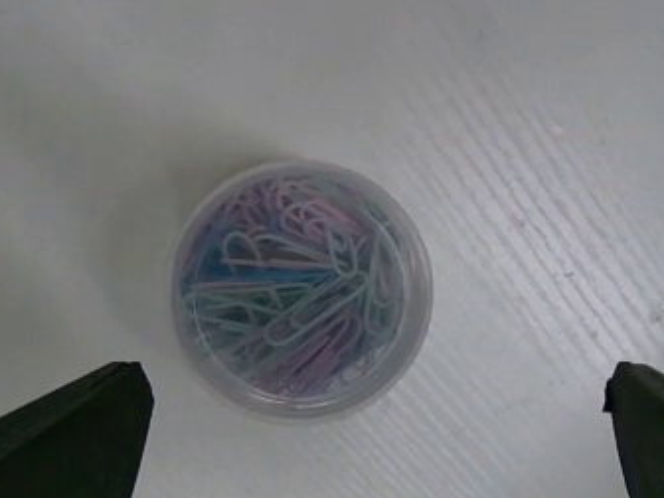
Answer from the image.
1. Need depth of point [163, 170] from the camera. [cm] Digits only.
21.5
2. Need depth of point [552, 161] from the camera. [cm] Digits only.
22.7
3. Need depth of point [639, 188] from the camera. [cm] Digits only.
23.1
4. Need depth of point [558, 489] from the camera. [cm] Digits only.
23.8
